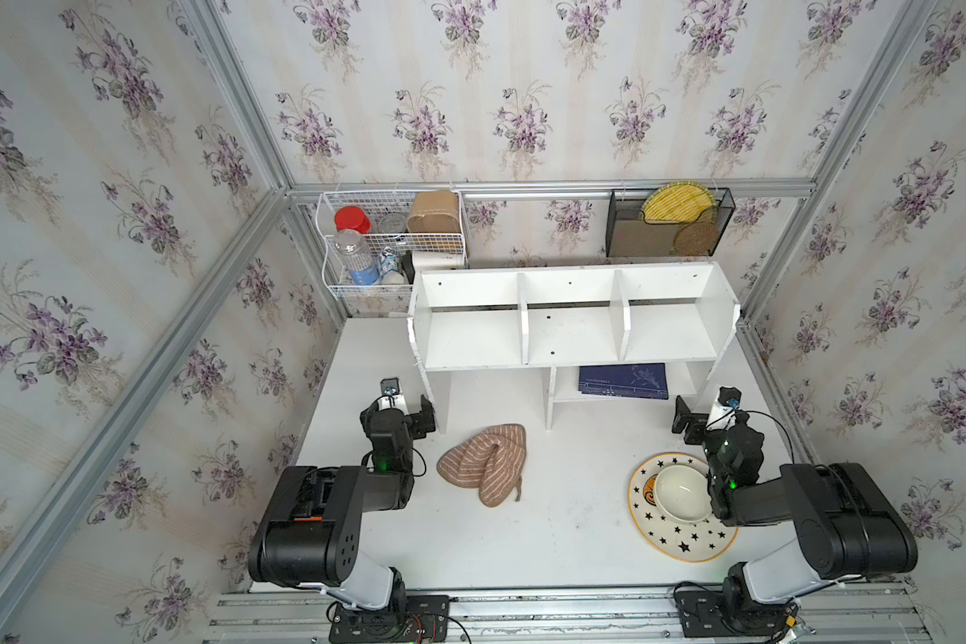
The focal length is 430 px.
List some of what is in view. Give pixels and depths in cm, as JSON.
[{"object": "aluminium mounting rail", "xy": [861, 617], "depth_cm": 75.8}]
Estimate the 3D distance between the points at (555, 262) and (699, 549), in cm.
74.4
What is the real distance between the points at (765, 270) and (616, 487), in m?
0.731
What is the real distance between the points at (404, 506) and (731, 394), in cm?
60.8
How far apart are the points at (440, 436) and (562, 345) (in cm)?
37.4
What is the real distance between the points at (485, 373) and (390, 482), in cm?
47.1
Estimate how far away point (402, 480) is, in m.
0.705
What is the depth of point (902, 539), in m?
0.451
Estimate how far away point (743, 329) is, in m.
1.239
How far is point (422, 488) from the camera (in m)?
0.899
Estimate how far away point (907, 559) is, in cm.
44.8
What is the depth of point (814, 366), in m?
1.042
